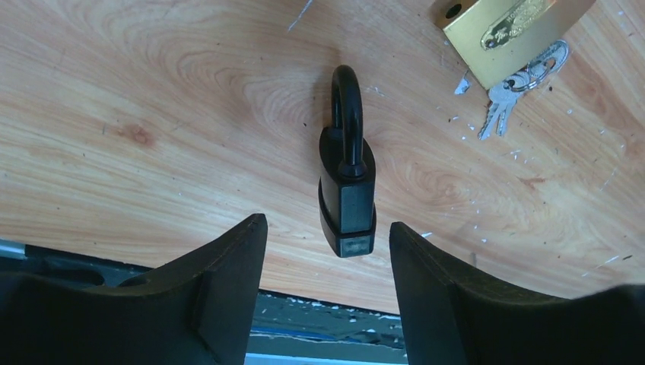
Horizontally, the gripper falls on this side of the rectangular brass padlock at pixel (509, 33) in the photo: left
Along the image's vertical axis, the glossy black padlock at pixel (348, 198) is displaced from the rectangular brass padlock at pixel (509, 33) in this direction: down.
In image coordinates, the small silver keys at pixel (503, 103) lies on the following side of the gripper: right.
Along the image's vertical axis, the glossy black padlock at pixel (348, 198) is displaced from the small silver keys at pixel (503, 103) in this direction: down.
